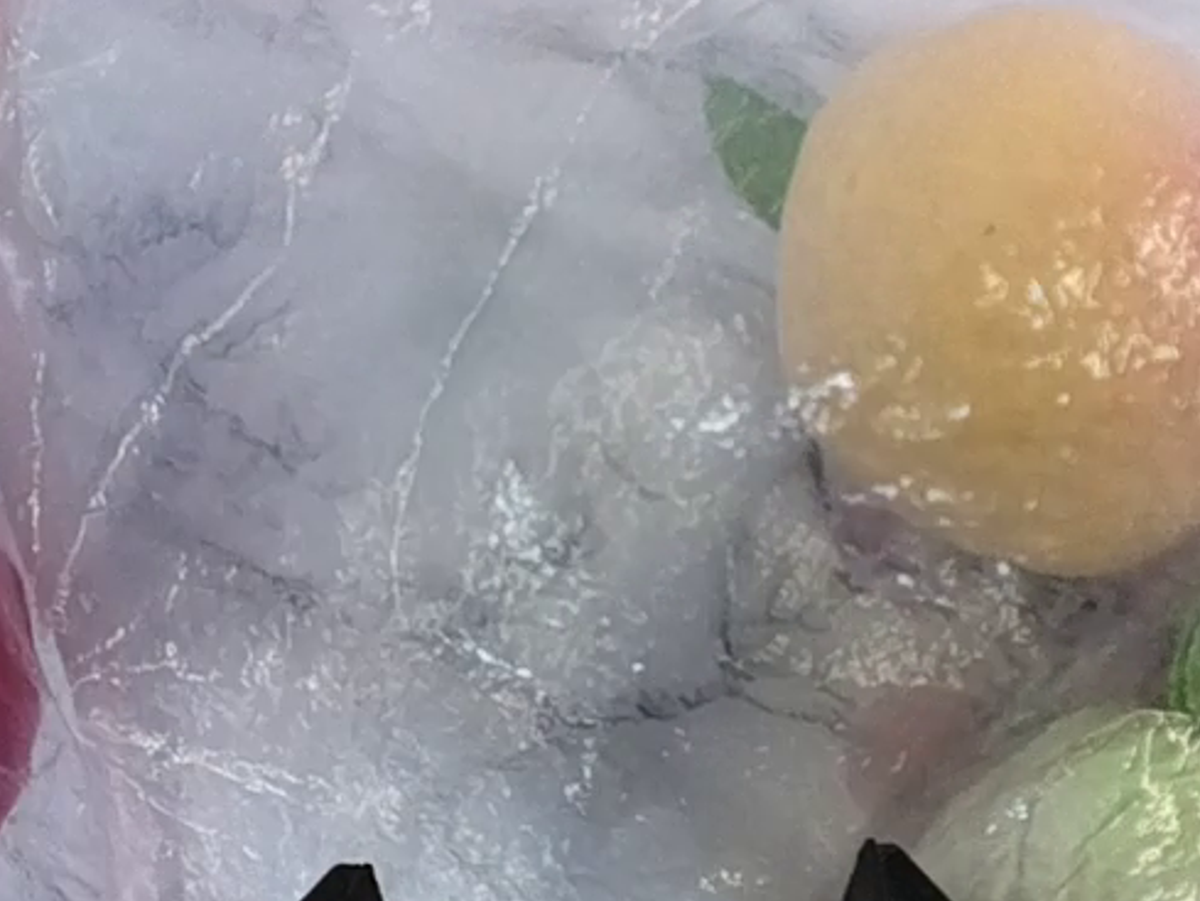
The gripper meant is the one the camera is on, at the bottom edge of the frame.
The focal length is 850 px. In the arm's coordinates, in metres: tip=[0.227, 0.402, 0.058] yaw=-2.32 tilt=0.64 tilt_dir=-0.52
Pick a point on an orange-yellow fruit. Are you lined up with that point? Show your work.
Orange-yellow fruit: at (1083, 308)
Spot straight below the gripper: (656, 811)
Error right in the picture ≈ 0.051 m
Error up in the picture ≈ 0.064 m
Picture right, in the arm's axes = (cos(yaw), sin(yaw)) = (cos(-2.32), sin(-2.32)) = (-0.681, -0.732)
Picture up, in the arm's axes = (-sin(yaw), cos(yaw)) = (0.732, -0.681)
Move = error right · picture right + error up · picture up = 0.051 · (-0.681, -0.732) + 0.064 · (0.732, -0.681) = (0.012, -0.081) m
Target = tip + move = (0.227, 0.402) + (0.012, -0.081) = (0.239, 0.321) m
Distance to move = √(0.012² + (-0.081)²) = 0.082 m
Lined up (within 0.02 m)? 0.082 ≥ 0.02, so no
